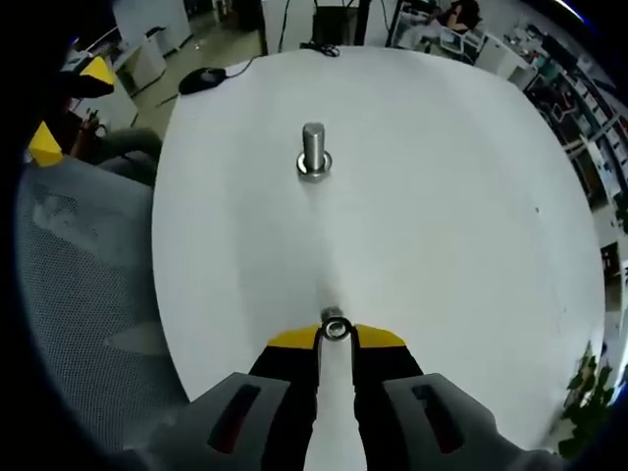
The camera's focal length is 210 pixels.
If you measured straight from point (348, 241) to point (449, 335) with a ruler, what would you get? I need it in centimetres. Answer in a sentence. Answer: The straight-line distance between point (348, 241) and point (449, 335) is 15.2 centimetres.
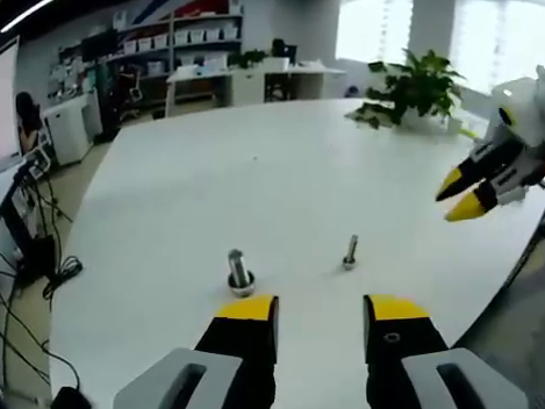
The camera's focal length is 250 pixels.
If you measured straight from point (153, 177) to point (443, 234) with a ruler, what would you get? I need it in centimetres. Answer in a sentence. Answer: The straight-line distance between point (153, 177) and point (443, 234) is 67.1 centimetres.
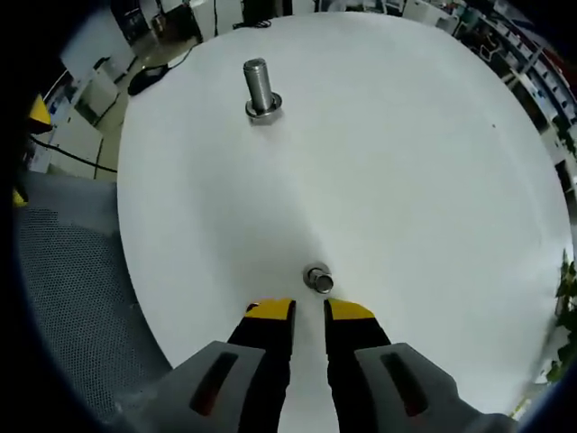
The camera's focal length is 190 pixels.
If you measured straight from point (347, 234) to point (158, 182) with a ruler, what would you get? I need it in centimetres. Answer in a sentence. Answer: The straight-line distance between point (347, 234) and point (158, 182) is 20.0 centimetres.
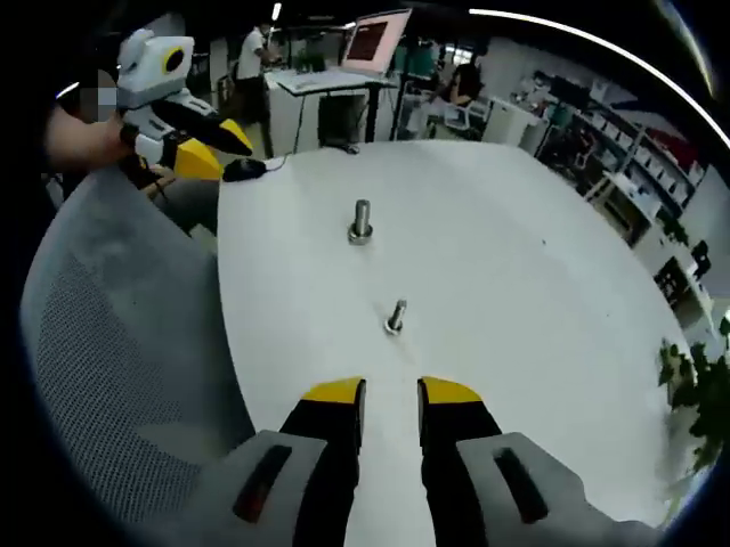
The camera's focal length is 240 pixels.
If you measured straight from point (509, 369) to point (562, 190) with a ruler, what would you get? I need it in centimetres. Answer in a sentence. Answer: The straight-line distance between point (509, 369) and point (562, 190) is 81.9 centimetres.
